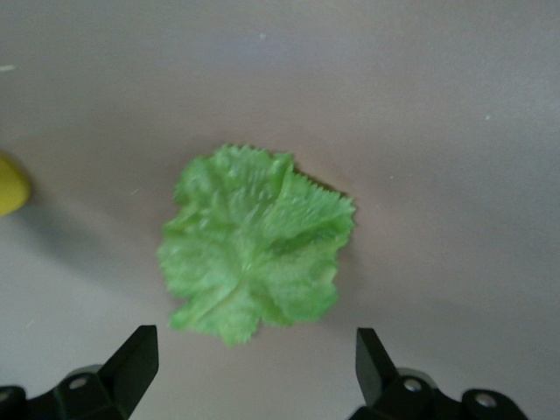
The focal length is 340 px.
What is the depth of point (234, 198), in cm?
19.7
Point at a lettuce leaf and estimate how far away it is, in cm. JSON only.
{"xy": [255, 235], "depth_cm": 20.2}
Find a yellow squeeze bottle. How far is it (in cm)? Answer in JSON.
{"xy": [14, 183], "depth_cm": 24.1}
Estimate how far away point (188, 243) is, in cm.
21.1
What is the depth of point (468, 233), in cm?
18.3
